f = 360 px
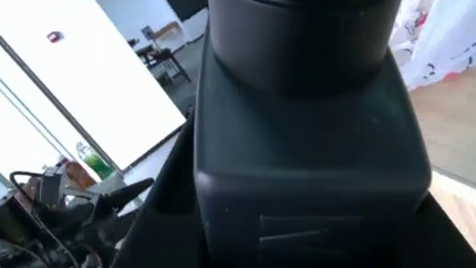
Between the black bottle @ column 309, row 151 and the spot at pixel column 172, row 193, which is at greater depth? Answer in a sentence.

Out of the black bottle @ column 309, row 151 and the spot at pixel column 172, row 193, the one further from the camera is the spot at pixel column 172, row 193.

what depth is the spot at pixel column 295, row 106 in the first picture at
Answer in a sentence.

Seen from the camera, the spot at pixel column 295, row 106 in the first picture lies at a depth of 7 cm.

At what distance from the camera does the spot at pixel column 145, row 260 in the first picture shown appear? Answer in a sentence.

The image puts the spot at pixel column 145, row 260 in the first picture shown at a depth of 7 cm.

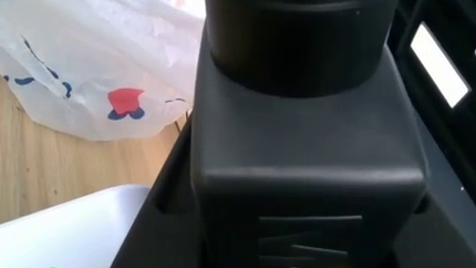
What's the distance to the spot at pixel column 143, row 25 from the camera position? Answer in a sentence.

Relative to the camera, the spot at pixel column 143, row 25 sits at a depth of 15 cm.

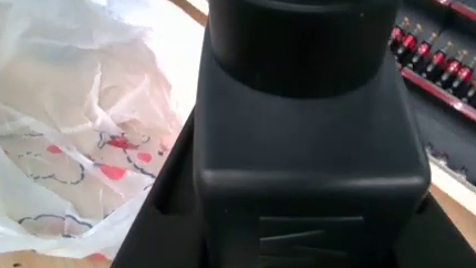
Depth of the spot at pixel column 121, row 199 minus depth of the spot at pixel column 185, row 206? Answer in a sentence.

The spot at pixel column 121, row 199 is farther from the camera than the spot at pixel column 185, row 206 by 27 cm.

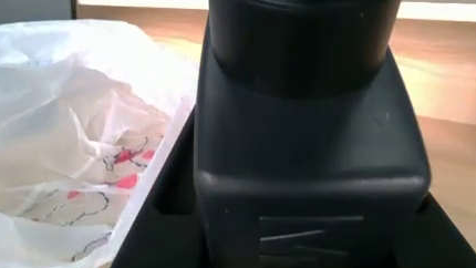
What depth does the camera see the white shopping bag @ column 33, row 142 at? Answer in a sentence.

Along the camera's viewing axis, the white shopping bag @ column 33, row 142 is 43 cm out.

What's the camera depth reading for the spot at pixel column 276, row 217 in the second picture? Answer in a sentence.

Looking through the camera, the spot at pixel column 276, row 217 in the second picture is about 6 cm away.

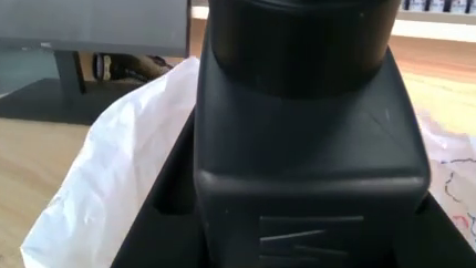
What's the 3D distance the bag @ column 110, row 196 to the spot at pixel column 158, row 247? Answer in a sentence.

The spot at pixel column 158, row 247 lies at a distance from the bag @ column 110, row 196 of about 14 cm.

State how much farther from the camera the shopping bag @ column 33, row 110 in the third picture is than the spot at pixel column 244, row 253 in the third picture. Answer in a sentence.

How much farther the shopping bag @ column 33, row 110 in the third picture is than the spot at pixel column 244, row 253 in the third picture from the camera: 32 cm.

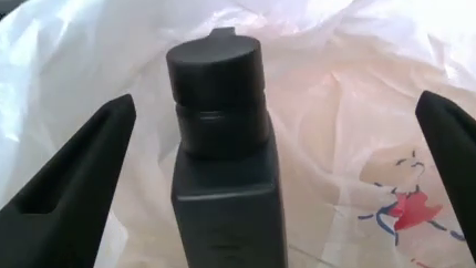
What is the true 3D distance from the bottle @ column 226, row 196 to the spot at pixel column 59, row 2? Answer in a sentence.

The distance from the bottle @ column 226, row 196 to the spot at pixel column 59, row 2 is 8 cm.

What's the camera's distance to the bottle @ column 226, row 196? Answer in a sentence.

From the lens, the bottle @ column 226, row 196 is about 11 cm away.

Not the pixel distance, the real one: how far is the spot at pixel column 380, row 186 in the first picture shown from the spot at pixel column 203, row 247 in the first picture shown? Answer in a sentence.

A string stretched from the spot at pixel column 380, row 186 in the first picture shown to the spot at pixel column 203, row 247 in the first picture shown would measure 4 cm.

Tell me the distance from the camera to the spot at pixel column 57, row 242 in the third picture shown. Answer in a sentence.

The range from the camera to the spot at pixel column 57, row 242 in the third picture shown is 22 cm.

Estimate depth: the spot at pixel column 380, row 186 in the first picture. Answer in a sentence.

The z-distance from the camera to the spot at pixel column 380, row 186 in the first picture is 6 cm.

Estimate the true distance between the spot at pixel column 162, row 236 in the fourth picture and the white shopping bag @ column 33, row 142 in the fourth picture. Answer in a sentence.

As the crow flies, the spot at pixel column 162, row 236 in the fourth picture to the white shopping bag @ column 33, row 142 in the fourth picture is 42 cm.

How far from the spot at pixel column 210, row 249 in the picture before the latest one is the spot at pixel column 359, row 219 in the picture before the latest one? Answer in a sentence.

The real-world distance between the spot at pixel column 359, row 219 in the picture before the latest one and the spot at pixel column 210, row 249 in the picture before the latest one is approximately 3 cm.

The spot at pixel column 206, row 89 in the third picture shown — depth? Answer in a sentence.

The spot at pixel column 206, row 89 in the third picture shown has a depth from the camera of 7 cm.

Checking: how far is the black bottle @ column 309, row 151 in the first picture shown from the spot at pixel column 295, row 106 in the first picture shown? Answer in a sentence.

Measured in 3D, the distance from the black bottle @ column 309, row 151 in the first picture shown to the spot at pixel column 295, row 106 in the first picture shown is 1 cm.

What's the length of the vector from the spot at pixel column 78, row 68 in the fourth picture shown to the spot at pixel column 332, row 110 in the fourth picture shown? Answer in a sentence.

The direct distance between the spot at pixel column 78, row 68 in the fourth picture shown and the spot at pixel column 332, row 110 in the fourth picture shown works out to 41 cm.

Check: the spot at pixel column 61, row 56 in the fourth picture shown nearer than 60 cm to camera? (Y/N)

Y

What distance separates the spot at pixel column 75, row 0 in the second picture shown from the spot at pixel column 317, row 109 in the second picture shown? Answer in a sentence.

As the crow flies, the spot at pixel column 75, row 0 in the second picture shown to the spot at pixel column 317, row 109 in the second picture shown is 11 cm.

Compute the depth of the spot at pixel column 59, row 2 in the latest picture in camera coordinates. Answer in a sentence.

The range from the camera to the spot at pixel column 59, row 2 in the latest picture is 11 cm.

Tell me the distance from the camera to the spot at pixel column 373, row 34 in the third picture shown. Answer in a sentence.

The camera sees the spot at pixel column 373, row 34 in the third picture shown at a depth of 6 cm.

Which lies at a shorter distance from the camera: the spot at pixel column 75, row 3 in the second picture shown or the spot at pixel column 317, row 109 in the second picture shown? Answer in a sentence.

Comparing the spot at pixel column 75, row 3 in the second picture shown and the spot at pixel column 317, row 109 in the second picture shown, the smaller distance from the camera belongs to the spot at pixel column 317, row 109 in the second picture shown.

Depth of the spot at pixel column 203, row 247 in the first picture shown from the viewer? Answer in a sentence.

The distance from the camera to the spot at pixel column 203, row 247 in the first picture shown is 8 cm.

